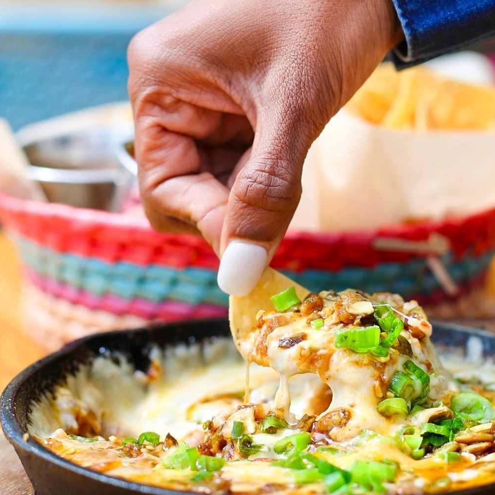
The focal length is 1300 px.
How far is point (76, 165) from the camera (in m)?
0.616
